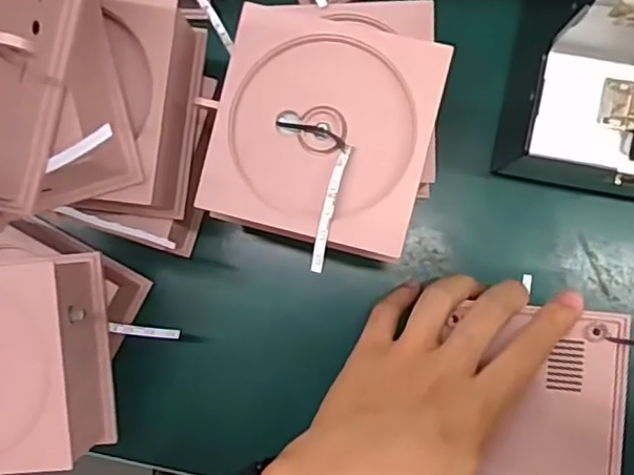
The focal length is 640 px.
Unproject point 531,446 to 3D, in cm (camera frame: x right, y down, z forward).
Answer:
(11.6, 11.4, 35.6)

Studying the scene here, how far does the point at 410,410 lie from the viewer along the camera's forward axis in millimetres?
321

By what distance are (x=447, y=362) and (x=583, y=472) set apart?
0.100 metres

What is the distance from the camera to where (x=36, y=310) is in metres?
0.308

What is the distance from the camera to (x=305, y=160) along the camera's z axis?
0.318m

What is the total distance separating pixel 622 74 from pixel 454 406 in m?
0.188

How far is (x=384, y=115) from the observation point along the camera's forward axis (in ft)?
1.034

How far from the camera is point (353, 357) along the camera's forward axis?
1.164ft

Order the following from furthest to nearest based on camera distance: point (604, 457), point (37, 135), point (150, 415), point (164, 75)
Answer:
point (150, 415)
point (604, 457)
point (164, 75)
point (37, 135)

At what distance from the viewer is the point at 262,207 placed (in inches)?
12.50

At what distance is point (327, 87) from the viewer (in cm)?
31.9

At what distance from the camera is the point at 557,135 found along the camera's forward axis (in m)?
0.339

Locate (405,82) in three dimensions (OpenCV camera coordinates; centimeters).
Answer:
(4.2, -7.4, 31.0)

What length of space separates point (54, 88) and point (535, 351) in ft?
0.860

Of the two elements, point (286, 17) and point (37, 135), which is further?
point (286, 17)

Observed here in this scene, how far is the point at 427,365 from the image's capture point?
33.6cm

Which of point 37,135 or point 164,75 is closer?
point 37,135

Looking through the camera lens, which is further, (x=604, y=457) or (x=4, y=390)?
(x=604, y=457)

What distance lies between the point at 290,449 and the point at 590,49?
0.258 metres

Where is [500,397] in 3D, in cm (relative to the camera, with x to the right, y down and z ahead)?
(9.3, 8.1, 33.1)

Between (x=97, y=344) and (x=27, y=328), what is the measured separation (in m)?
0.049

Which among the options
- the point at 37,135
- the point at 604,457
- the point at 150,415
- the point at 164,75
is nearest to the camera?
the point at 37,135

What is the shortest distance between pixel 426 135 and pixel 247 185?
0.294ft
